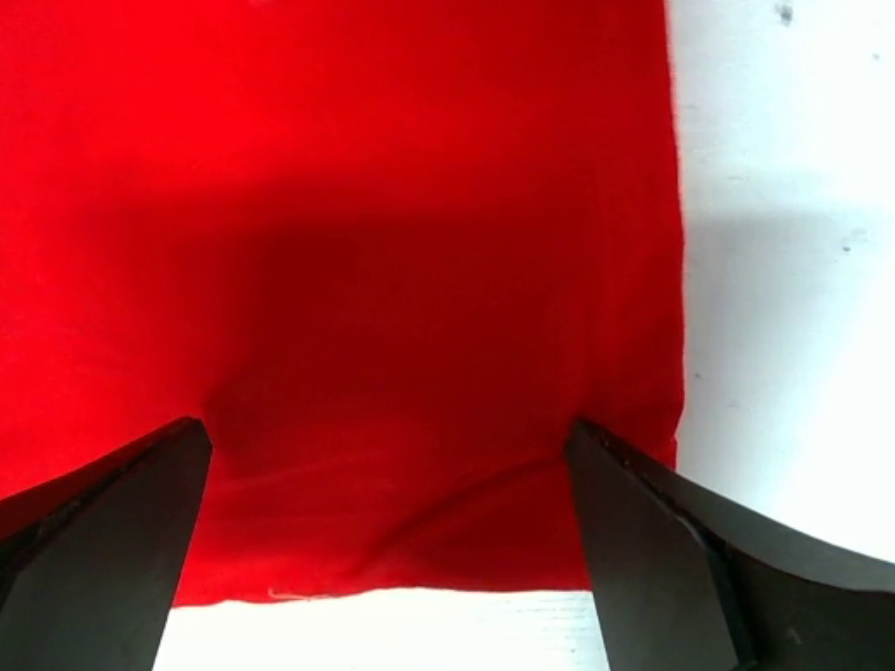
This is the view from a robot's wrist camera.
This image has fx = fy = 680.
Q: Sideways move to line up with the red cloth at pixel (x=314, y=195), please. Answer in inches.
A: left: 0.5 in
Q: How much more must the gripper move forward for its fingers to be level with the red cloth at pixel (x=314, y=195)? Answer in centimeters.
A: 1.8 cm
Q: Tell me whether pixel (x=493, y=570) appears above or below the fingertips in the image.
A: below
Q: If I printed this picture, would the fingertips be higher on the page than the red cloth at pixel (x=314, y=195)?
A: no
